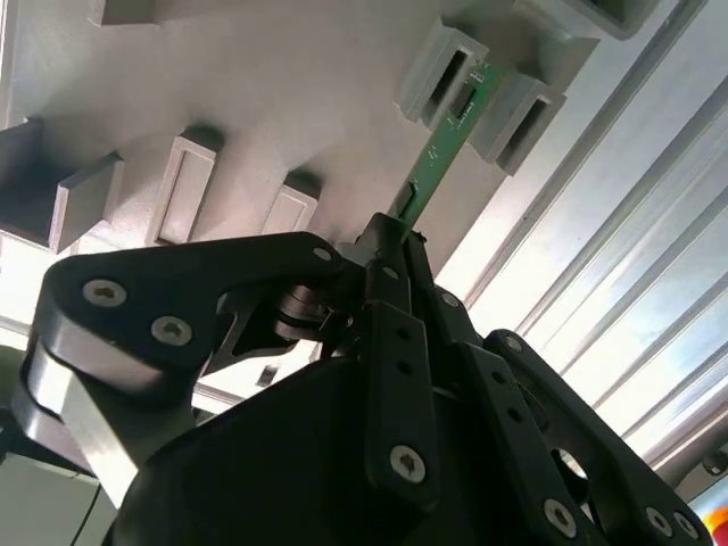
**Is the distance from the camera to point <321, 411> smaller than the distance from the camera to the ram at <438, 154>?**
yes

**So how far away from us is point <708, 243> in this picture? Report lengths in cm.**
Around 23.2 centimeters.

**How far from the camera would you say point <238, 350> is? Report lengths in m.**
Point <238, 350> sits about 0.103 meters away.

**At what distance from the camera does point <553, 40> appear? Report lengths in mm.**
178 millimeters.

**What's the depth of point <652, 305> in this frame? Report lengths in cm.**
Estimated at 25.1 centimeters.

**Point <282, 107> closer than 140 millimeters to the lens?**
no

